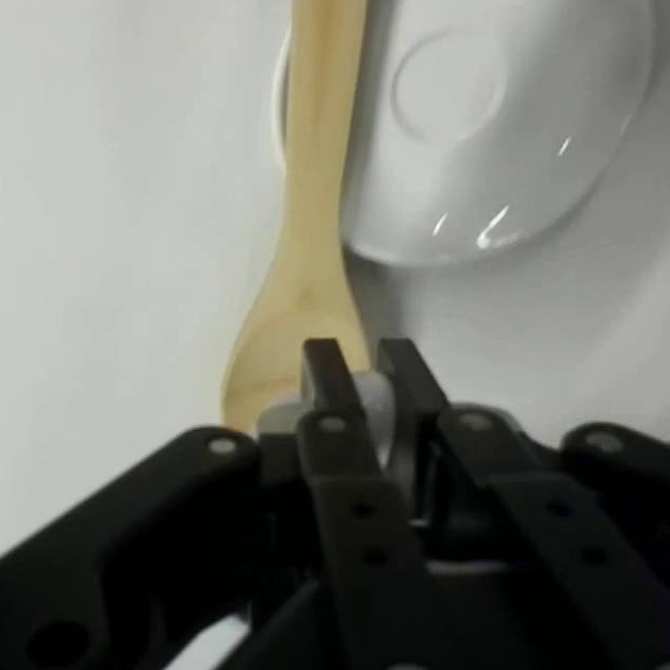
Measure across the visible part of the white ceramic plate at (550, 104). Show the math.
Physical size ≈ 9.1 cm
Edges: (373, 69), (640, 105)
Size in pixels = √((640 − 373)² + (105 − 69)²) = 269 px
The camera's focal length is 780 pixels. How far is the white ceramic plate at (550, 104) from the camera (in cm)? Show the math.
Distance from the camera = focal length × physical size / size in pixels = 780 × 9.1 / 269 = 26.4 cm
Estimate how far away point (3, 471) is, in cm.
35.6
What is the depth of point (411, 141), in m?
0.270
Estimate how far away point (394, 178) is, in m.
0.276
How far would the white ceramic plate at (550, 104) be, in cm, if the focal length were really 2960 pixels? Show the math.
Distance from the camera = focal length × physical size / size in pixels = 2960 × 9.1 / 269 = 100.1 cm
